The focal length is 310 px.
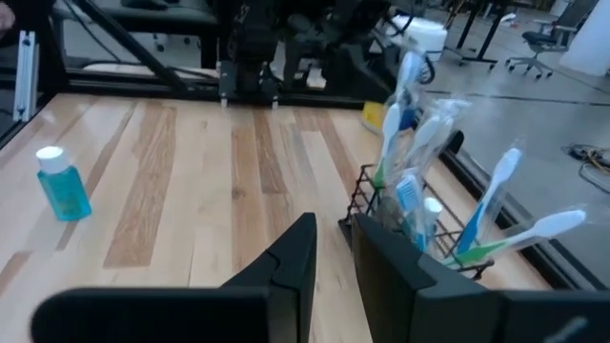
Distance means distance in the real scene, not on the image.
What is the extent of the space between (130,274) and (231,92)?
424 millimetres

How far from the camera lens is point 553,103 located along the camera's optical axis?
376.4 centimetres

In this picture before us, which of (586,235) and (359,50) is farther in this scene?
(586,235)

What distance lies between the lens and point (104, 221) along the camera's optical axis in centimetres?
36.9

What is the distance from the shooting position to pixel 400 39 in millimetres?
373

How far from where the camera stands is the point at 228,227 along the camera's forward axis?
15.48 inches

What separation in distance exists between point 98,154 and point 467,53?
17.746 ft

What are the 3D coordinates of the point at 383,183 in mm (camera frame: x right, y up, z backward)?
(85, -11, -334)

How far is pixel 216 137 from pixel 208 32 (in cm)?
58.9

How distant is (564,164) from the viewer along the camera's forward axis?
8.423 ft

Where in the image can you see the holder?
(382, 214)

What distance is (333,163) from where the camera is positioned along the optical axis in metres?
0.54

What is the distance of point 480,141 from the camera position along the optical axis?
8.743 ft

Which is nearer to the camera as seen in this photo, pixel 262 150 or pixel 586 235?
pixel 262 150

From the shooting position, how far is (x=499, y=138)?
2771 mm

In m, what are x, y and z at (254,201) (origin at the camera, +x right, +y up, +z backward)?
(-0.071, -0.040, -0.439)

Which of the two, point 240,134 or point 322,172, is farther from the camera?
point 240,134

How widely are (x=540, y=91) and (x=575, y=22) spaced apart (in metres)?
1.46
